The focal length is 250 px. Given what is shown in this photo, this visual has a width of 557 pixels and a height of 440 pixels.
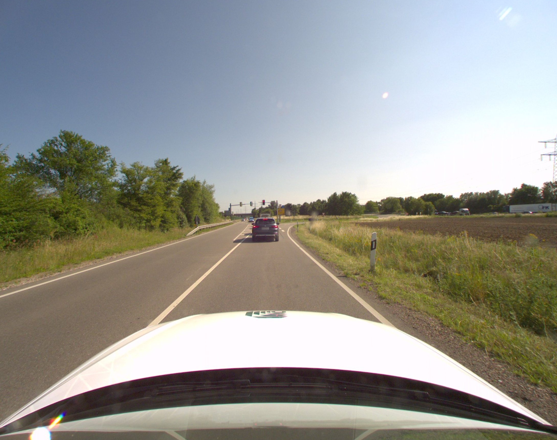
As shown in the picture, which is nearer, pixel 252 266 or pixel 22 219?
pixel 252 266

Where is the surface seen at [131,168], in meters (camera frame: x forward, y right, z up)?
(21.06, -13.09, 4.50)

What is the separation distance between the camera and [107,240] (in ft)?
43.4

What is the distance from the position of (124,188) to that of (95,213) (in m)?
8.26

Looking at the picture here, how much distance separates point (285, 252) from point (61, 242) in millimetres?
8929

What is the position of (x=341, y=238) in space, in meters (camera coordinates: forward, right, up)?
(15.29, 3.70, -1.12)

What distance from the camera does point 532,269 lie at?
5380 millimetres

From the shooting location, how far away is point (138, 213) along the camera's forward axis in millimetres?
19591

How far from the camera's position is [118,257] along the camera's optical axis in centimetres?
960

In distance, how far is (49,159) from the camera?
15.0 meters

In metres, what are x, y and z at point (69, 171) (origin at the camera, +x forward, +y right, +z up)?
(17.05, -15.30, 3.50)

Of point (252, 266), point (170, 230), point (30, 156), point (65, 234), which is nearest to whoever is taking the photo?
point (252, 266)

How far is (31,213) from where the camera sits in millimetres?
8687

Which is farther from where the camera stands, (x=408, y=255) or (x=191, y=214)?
(x=191, y=214)

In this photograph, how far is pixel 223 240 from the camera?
17.0 metres

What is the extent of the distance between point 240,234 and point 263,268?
16409 mm

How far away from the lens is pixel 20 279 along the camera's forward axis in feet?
20.8

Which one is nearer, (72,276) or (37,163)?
(72,276)

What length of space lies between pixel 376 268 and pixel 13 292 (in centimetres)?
871

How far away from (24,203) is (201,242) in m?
9.10

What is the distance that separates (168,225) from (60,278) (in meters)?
18.0

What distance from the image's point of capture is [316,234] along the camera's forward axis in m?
23.7

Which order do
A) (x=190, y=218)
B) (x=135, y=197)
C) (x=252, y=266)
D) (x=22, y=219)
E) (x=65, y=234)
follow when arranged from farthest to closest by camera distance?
(x=190, y=218)
(x=135, y=197)
(x=65, y=234)
(x=22, y=219)
(x=252, y=266)
